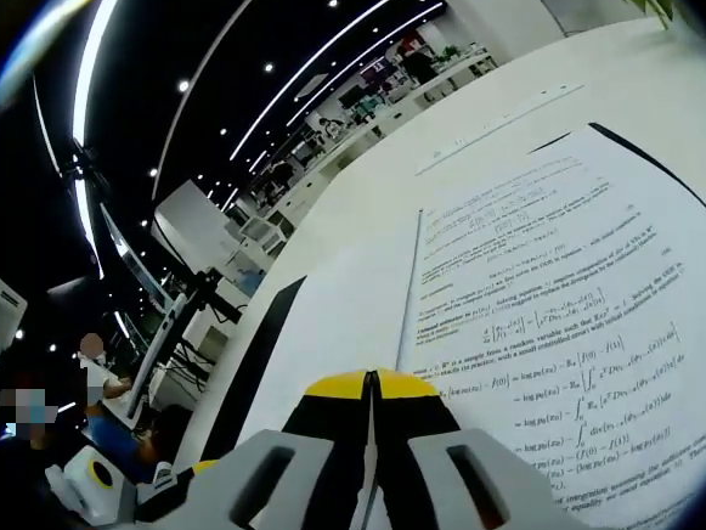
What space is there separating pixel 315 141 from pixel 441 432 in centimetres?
618.8

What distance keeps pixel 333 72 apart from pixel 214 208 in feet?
14.056

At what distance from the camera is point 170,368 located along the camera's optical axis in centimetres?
118.7

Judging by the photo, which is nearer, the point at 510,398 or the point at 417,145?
the point at 510,398

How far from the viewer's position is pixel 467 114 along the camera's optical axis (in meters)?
0.394

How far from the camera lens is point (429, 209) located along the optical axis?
0.734 ft

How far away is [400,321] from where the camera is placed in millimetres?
153

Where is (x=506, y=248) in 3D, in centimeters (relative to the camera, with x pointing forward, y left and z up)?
(12.5, -8.5, 0.9)

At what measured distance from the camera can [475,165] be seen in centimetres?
23.8

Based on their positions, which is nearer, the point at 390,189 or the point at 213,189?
the point at 390,189

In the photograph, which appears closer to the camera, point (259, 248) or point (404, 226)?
point (404, 226)

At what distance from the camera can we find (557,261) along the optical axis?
0.306 feet

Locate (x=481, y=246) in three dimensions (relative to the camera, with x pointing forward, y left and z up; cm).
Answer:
(14.2, -7.8, 1.1)

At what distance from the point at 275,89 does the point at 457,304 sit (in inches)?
224.77

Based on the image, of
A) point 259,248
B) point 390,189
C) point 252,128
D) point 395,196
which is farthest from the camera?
point 252,128

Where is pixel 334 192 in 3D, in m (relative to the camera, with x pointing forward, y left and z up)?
(0.722, 0.054, 0.209)

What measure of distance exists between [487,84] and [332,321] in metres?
0.680

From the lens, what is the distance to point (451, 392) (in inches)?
3.75

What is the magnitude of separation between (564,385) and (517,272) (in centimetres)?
6.4

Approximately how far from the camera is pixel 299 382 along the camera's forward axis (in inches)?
7.52

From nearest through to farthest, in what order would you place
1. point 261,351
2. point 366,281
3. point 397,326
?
point 397,326, point 366,281, point 261,351

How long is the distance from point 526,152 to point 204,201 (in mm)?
5265

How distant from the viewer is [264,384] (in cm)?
23.6
